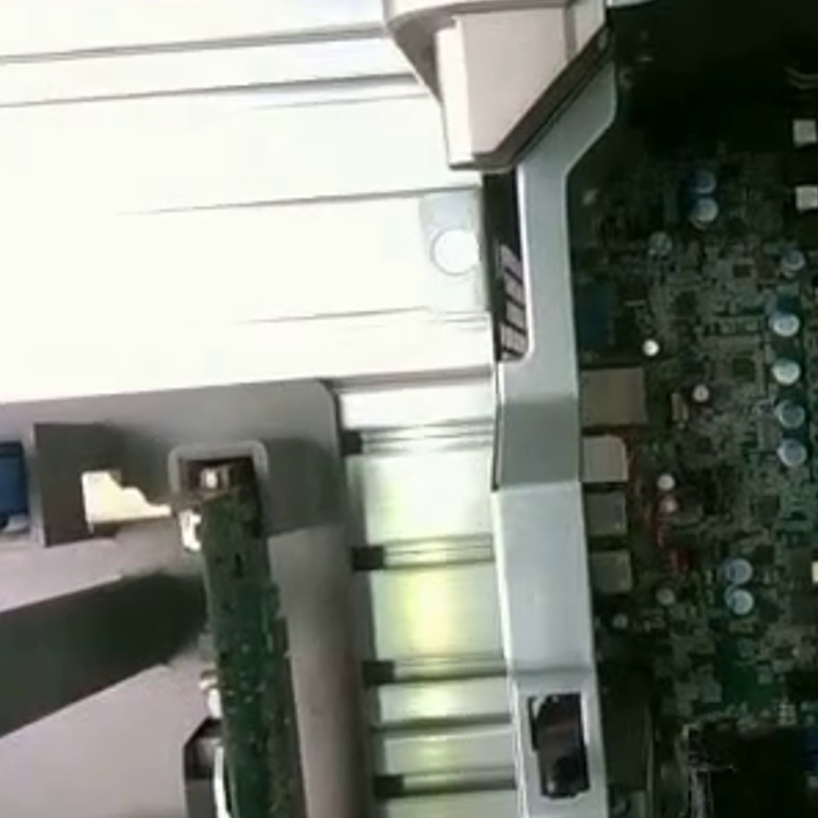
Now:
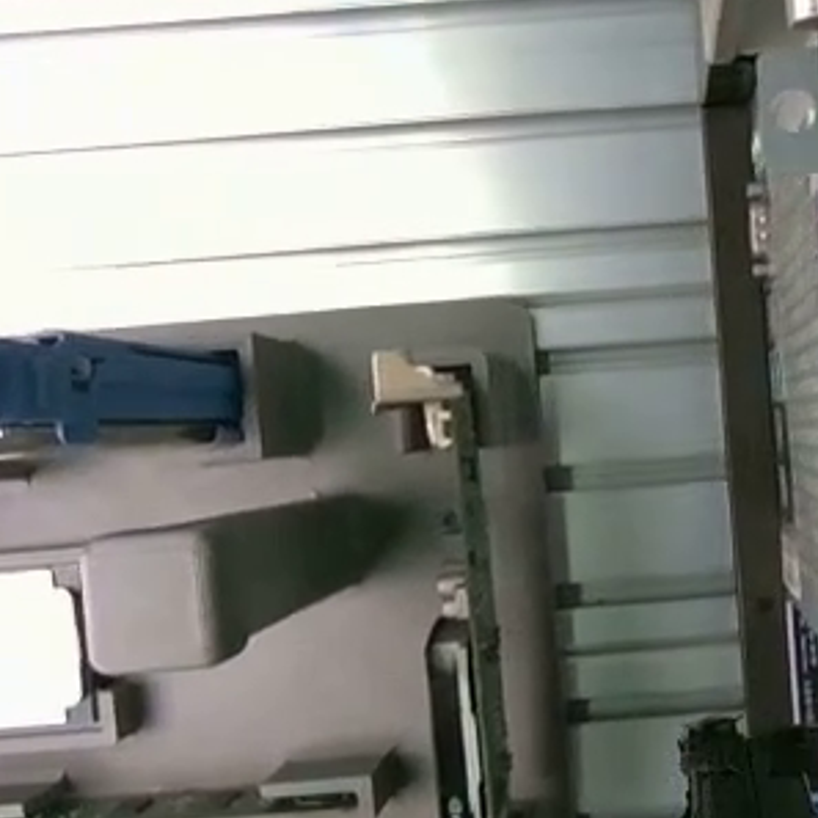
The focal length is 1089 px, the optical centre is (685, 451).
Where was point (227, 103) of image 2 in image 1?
[35, 186]
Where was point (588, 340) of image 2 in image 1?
[395, 420]
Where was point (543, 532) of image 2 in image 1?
[348, 612]
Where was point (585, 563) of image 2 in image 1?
[391, 641]
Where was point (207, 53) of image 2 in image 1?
[15, 137]
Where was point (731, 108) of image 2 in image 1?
hidden
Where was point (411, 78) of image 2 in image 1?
[216, 162]
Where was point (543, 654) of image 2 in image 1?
[348, 732]
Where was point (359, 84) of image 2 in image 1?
[165, 167]
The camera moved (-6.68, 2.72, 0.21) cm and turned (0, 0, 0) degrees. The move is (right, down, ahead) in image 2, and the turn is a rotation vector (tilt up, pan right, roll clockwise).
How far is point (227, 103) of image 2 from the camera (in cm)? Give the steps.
In image 1: (35, 186)
Lens distortion: too large to triangulate
Depth ≈ 36.3 cm
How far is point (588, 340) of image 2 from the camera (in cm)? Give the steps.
In image 1: (395, 420)
Lens distortion: small
Corrected for the turn = (395, 420) rotated by (0, 0, 0) degrees = (395, 420)
Parallax in x = 395 − 588 = -193 px
Pixels from centre = 395 − 685 = -290 px
Depth = (focal length × move right − pixels from centre × move ahead) ÷ parallax = (1089 × (-6.68) − (-290) × 0.21) ÷ (-193) = (-7274.52 − (-60.9)) ÷ (-193) = -7213.62 ÷ (-193) = 37.4 cm
